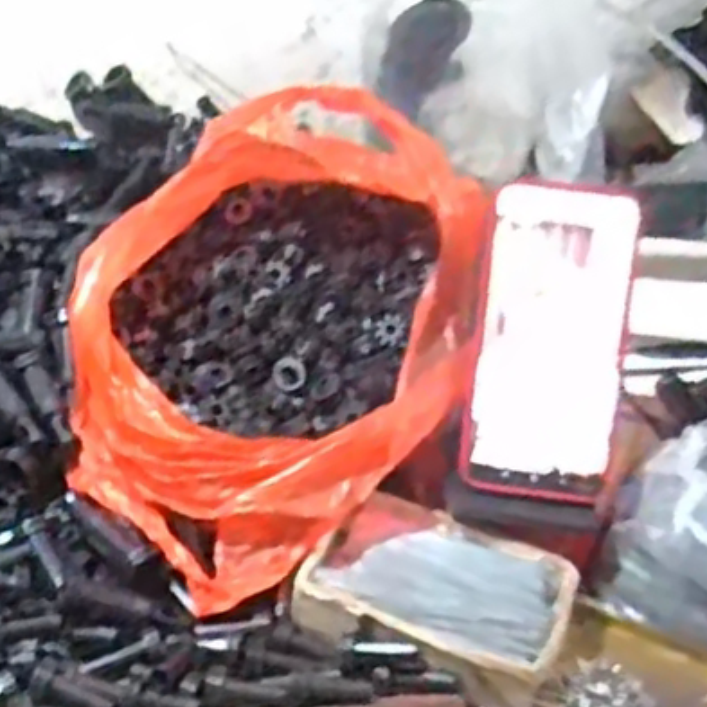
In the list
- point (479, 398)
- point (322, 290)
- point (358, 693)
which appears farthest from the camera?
point (322, 290)

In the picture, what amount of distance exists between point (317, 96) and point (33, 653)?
36.4cm

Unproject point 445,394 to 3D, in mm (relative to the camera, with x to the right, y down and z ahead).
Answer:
(49, 22, 604)

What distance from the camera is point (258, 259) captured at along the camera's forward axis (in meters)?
0.691

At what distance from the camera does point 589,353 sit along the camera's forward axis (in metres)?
0.597

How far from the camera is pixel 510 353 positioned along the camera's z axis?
0.595 meters

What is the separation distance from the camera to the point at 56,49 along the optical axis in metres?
0.842

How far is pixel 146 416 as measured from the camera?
1.860 ft

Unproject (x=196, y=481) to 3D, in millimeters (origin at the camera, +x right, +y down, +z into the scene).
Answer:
(-80, 65, 565)

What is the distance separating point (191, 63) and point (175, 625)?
0.475 m

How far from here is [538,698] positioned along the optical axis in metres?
0.545

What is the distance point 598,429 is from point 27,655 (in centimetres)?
31.1

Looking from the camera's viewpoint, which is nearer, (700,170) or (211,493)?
(211,493)

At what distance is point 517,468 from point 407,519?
64mm

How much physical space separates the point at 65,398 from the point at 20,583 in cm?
11.7

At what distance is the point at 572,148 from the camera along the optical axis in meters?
0.795

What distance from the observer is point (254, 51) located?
869 mm

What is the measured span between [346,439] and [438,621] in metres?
0.100

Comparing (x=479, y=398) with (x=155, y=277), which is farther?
(x=155, y=277)

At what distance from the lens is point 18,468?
0.600 m

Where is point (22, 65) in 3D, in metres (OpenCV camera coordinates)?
(-0.256, -0.223, 0.844)

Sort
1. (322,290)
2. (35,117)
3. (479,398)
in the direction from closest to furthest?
(479,398), (322,290), (35,117)
